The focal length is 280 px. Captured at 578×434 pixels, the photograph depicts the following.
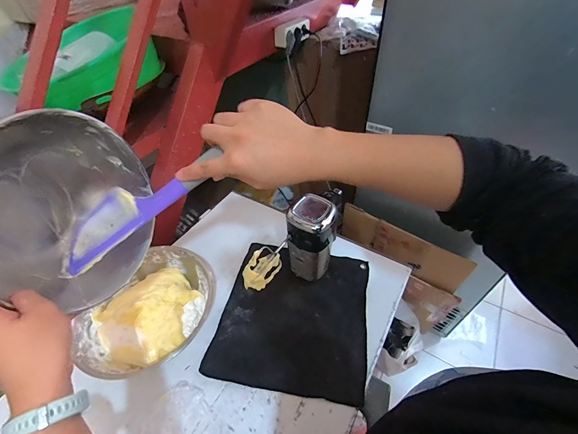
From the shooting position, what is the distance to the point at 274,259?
0.46m

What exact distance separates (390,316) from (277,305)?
0.23 meters

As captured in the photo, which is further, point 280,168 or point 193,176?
point 193,176

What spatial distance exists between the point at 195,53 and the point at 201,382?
749 millimetres

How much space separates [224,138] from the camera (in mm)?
276

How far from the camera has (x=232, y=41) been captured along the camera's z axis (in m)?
0.68

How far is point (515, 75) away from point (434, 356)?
3.686ft

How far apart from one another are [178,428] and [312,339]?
25.8 cm

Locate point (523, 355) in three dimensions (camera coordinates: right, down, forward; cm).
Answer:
(97.9, 57.6, 116.8)

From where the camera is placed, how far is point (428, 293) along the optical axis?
1.00m

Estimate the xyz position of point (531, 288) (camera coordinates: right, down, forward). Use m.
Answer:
(0.235, 0.070, 0.271)

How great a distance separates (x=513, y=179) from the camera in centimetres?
25.9

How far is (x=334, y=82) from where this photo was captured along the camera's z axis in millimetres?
1138

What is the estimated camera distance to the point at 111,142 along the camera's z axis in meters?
0.37

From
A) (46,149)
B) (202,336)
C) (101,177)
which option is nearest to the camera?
(46,149)

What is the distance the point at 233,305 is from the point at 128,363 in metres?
0.20

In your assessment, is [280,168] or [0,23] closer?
[280,168]

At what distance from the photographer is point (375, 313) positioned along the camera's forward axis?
1.841ft

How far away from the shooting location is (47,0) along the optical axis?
1.459ft

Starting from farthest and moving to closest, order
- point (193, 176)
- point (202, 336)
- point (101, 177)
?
point (202, 336), point (101, 177), point (193, 176)

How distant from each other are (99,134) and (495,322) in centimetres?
153.6

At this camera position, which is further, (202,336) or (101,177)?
(202,336)

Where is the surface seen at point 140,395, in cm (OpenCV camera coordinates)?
(-25.8, 30.8, 48.4)
